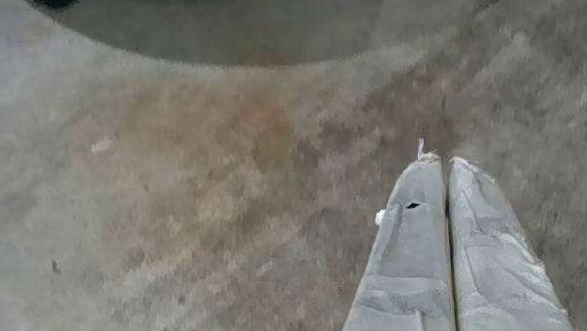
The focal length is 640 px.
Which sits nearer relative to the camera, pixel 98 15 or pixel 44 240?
pixel 44 240

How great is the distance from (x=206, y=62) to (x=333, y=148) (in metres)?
0.24

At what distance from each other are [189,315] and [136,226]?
0.14 m

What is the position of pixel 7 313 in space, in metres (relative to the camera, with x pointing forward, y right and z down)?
(0.787, -0.333, 0.176)

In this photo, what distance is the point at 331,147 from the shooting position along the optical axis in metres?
0.84

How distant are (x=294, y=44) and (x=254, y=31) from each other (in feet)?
0.22

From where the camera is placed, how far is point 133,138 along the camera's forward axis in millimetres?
890

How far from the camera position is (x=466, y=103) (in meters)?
0.84

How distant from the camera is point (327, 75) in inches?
35.39

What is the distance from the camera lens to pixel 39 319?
0.78 meters

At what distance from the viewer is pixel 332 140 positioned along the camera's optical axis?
0.84 m

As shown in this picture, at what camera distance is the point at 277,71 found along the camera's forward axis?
0.92 meters

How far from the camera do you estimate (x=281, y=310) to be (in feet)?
2.41

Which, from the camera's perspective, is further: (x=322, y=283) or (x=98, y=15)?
(x=98, y=15)

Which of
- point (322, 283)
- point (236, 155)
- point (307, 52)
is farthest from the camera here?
point (307, 52)

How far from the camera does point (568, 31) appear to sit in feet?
2.90

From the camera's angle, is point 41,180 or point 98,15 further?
point 98,15

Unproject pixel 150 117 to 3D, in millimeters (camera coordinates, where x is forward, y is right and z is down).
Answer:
(905, -191, -64)

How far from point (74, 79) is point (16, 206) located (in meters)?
0.20

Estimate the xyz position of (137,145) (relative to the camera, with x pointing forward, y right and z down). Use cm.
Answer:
(88.3, -20.3, -2.5)

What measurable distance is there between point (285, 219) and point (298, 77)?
21.9 cm

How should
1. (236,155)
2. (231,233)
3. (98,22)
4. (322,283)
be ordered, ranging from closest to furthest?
(322,283)
(231,233)
(236,155)
(98,22)

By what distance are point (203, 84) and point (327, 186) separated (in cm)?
24.4
